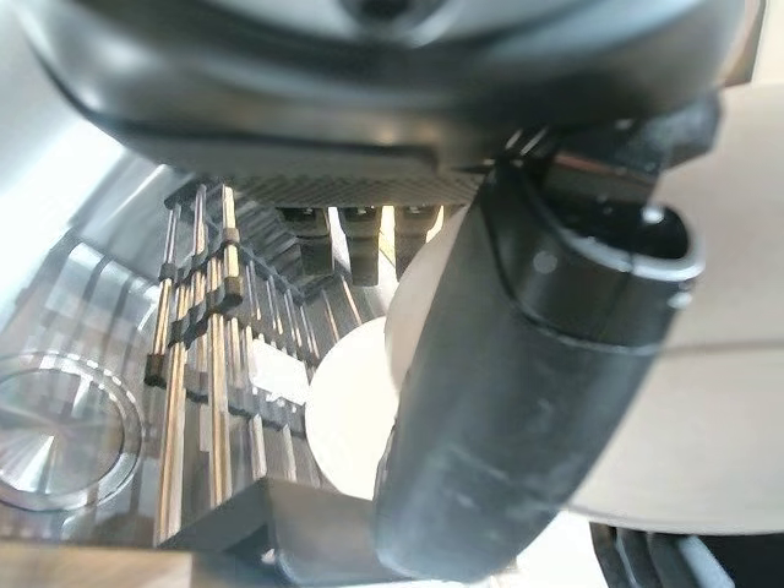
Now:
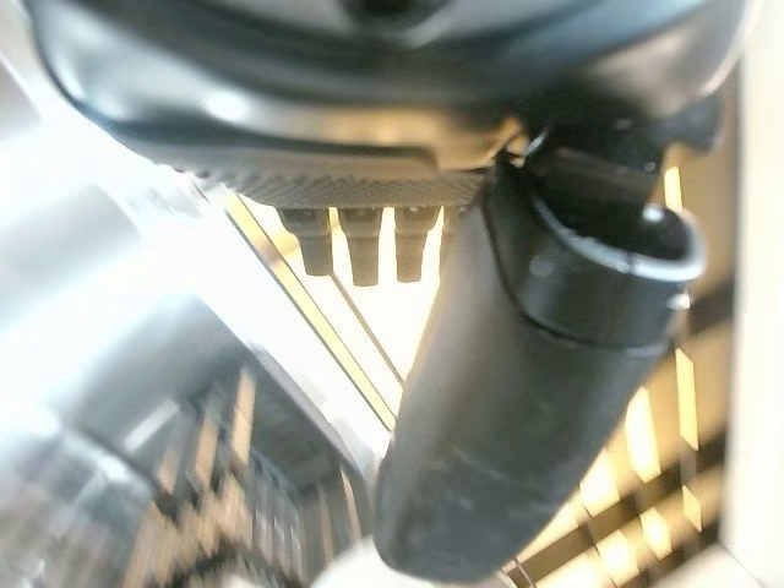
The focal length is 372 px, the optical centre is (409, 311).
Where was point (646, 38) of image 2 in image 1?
on the gripper
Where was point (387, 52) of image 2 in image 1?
on the gripper
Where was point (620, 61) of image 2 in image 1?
on the gripper
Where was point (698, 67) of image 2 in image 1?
on the gripper
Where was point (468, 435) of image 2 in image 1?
on the gripper
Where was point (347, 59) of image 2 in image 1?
on the gripper
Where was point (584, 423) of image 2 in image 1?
on the gripper
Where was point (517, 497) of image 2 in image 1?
on the gripper
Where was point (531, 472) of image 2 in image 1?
on the gripper
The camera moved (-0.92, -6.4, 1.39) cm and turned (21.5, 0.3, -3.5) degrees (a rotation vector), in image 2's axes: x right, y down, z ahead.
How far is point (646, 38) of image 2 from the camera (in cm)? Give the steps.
Match in image 1: it moves with the camera, so can't triangulate
Depth by eye ≈ 4.2 cm
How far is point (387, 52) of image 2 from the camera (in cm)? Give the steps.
Match in image 1: it moves with the camera, so can't triangulate
Depth by eye ≈ 4.4 cm
